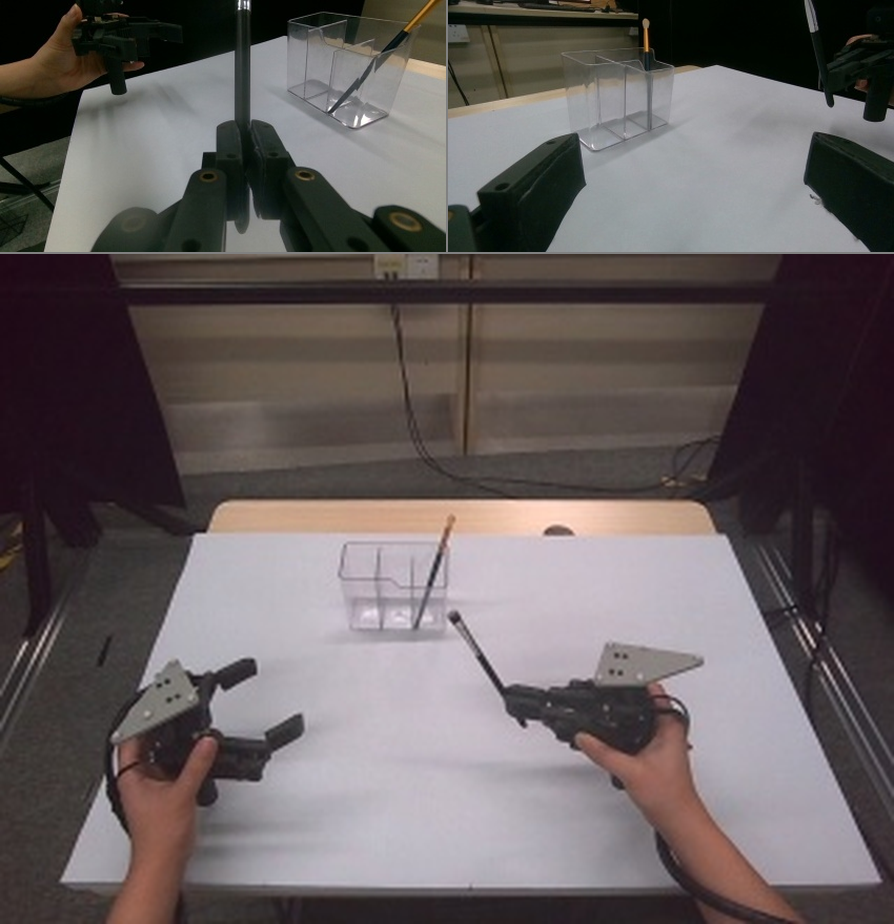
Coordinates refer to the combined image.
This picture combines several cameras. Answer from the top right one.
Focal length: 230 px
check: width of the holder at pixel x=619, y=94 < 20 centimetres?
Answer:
yes
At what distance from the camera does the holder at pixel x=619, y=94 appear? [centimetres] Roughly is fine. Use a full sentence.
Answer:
Looking through the camera, the holder at pixel x=619, y=94 is about 25 centimetres away.
